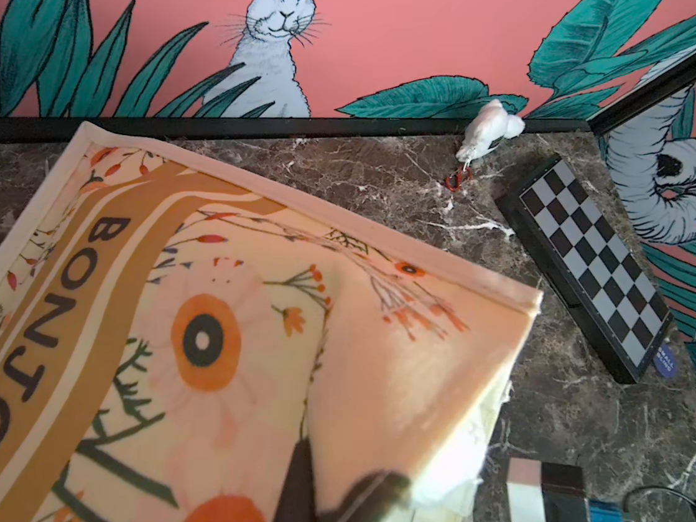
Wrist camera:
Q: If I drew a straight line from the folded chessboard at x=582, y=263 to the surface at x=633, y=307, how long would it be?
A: roughly 9.9 cm
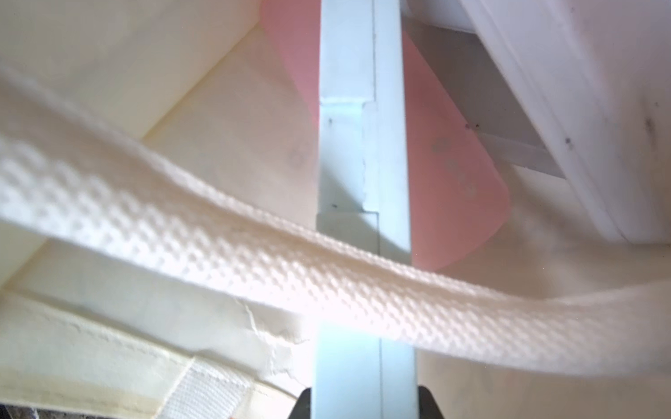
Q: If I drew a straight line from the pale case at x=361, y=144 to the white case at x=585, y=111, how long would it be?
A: roughly 8.0 cm
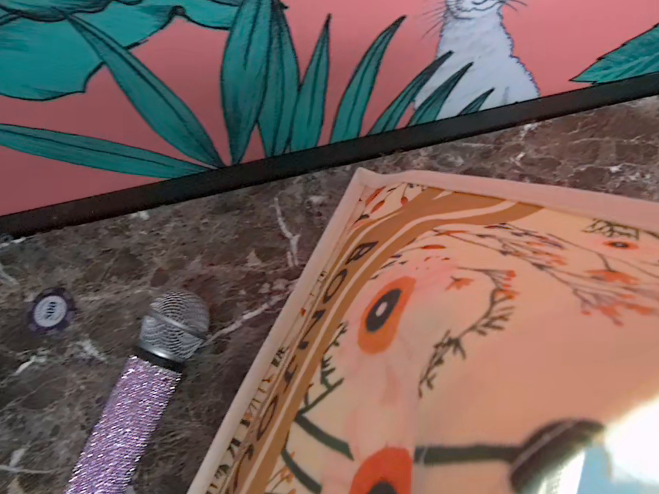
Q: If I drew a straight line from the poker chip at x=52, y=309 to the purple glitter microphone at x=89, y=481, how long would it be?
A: roughly 16.0 cm
